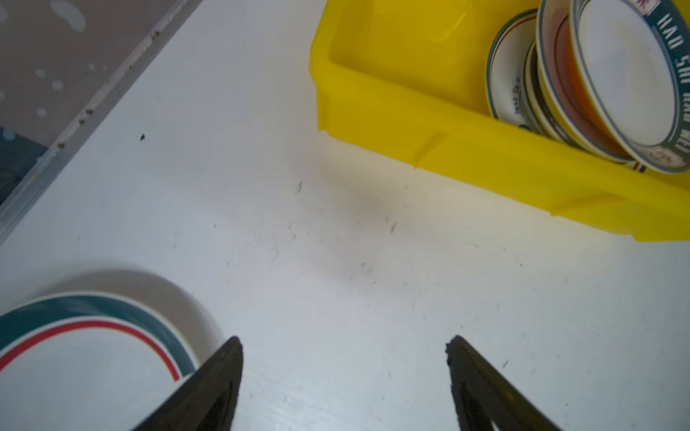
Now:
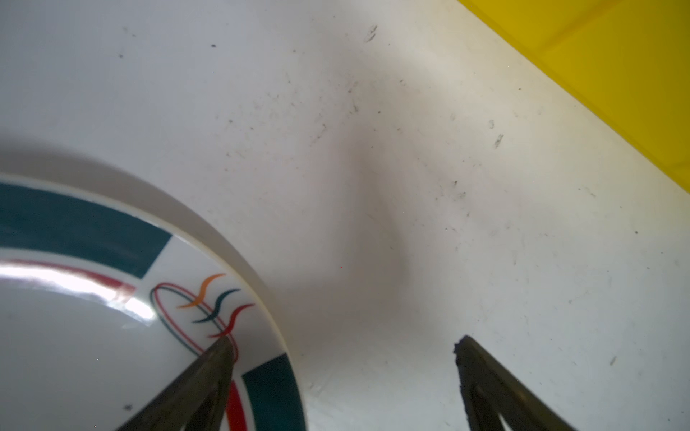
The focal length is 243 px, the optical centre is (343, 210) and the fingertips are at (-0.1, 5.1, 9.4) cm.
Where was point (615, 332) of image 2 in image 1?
[505, 343]
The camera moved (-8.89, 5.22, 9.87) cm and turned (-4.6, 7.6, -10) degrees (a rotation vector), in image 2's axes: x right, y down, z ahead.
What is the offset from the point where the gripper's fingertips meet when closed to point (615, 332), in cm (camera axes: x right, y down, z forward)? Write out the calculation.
In image 1: (505, 343)
Lens distortion: small
With the camera's turn undone = (505, 343) rotated by (4.6, -7.6, 10) degrees = (436, 331)
Disparity in x = 436 - 615 = -179 px
Pixels from centre = 436 - 343 = 93 px
Depth = (focal length * move right - pixels from centre * move ahead) / disparity = (243 * (-8.89) - 93 * 9.87) / (-179) = (-2160.27 - 917.91) / (-179) = -3078.18 / (-179) = 17.2 cm
Right of the camera ~ 19.3 cm
Down from the camera ~ 8.1 cm
From the fingertips = (right, down, depth) - fingertips = (19.3, 8.1, 17.2) - (-0.1, 5.1, 9.4) = (19.4, 3.0, 7.8) cm
Is that point where the fingertips would close? no
